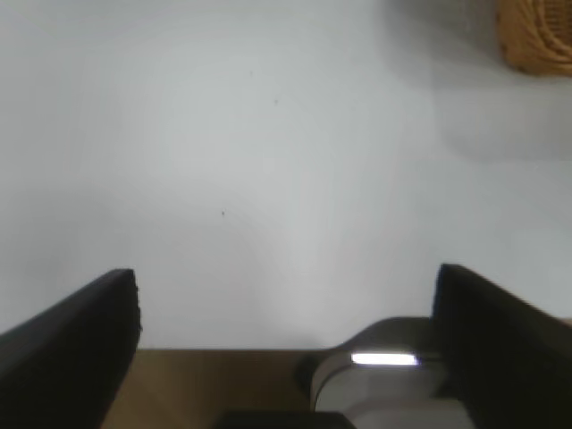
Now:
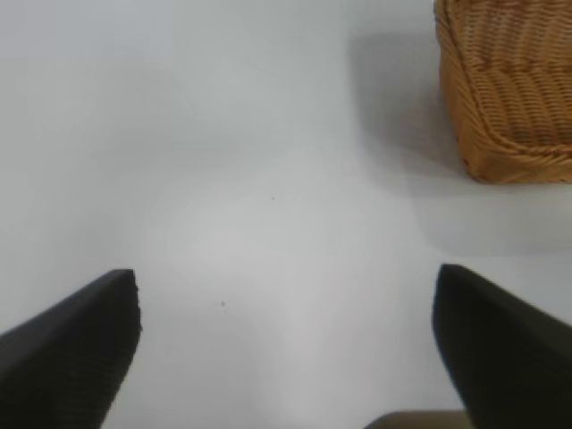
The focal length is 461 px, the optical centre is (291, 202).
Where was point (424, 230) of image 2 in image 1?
[441, 131]
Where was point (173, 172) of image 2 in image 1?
[157, 55]
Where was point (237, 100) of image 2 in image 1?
out of view
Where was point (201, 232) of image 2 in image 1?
[194, 131]
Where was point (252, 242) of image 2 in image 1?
[250, 144]
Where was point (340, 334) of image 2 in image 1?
[340, 245]
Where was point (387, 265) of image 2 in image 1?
[396, 172]
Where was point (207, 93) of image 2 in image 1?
out of view
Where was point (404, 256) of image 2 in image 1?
[416, 161]
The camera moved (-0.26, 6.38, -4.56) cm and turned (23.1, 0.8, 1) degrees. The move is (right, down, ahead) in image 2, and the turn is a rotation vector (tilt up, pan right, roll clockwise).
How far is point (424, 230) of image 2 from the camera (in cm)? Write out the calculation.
In image 1: (441, 131)
Lens distortion: small
Without the rotation = (441, 131) rotated by (-23.1, -0.8, -1) degrees = (437, 317)
Disparity in y = 317 − 230 = 87 px
Pixels from centre = 317 − 202 = 115 px
Depth = (focal length × move down − pixels from centre × move ahead) ÷ disparity = (461 × 6.38 − 115 × (-4.56)) ÷ 87 = (2941.18 − (-524.4)) ÷ 87 = 3465.58 ÷ 87 = 39.8 cm
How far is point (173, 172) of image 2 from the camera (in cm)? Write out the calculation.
In image 1: (157, 55)
Lens distortion: small
Without the rotation = (157, 55) rotated by (-23.1, -0.8, -1) degrees = (155, 248)
Disparity in y = 248 − 172 = 76 px
Pixels from centre = 248 − 202 = 46 px
Depth = (focal length × move down − pixels from centre × move ahead) ÷ disparity = (461 × 6.38 − 46 × (-4.56)) ÷ 76 = (2941.18 − (-209.76)) ÷ 76 = 3150.94 ÷ 76 = 41.5 cm
